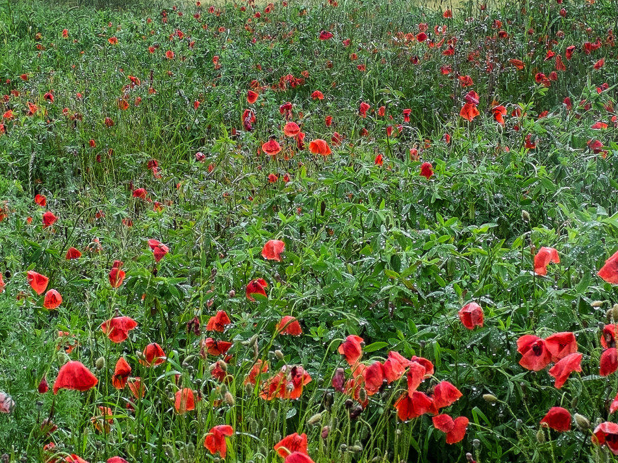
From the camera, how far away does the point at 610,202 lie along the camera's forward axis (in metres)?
3.95

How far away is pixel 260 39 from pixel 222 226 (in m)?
5.41

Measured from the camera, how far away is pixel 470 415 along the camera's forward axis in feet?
8.60

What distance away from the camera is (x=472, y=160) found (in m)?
4.31

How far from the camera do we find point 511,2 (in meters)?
8.47

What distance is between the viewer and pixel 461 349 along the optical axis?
8.46 feet

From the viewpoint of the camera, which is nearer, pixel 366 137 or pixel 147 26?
pixel 366 137

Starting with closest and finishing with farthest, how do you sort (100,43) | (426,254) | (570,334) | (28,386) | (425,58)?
(570,334), (28,386), (426,254), (425,58), (100,43)

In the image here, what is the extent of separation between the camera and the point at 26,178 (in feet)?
19.6

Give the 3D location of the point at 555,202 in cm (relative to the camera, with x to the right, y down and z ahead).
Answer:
(105, -13, 383)

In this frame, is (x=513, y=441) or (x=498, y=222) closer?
(x=513, y=441)

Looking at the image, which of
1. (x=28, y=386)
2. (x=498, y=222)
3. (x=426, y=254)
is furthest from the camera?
(x=498, y=222)

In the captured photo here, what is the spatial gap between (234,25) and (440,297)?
8.02 meters

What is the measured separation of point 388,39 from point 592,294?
5.87m

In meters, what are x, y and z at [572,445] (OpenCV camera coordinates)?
(0.71, 0.58, 2.44)

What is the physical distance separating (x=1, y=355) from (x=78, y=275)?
47.0 inches

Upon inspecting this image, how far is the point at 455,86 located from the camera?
271 inches

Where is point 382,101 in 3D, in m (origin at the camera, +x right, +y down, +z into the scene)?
(0.57, -1.03, 6.83)

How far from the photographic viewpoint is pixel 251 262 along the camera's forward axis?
325 centimetres

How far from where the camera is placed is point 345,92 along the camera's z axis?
7.09m

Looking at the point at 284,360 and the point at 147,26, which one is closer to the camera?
the point at 284,360

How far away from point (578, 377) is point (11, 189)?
322cm

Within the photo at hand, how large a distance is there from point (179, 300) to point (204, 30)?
712 centimetres
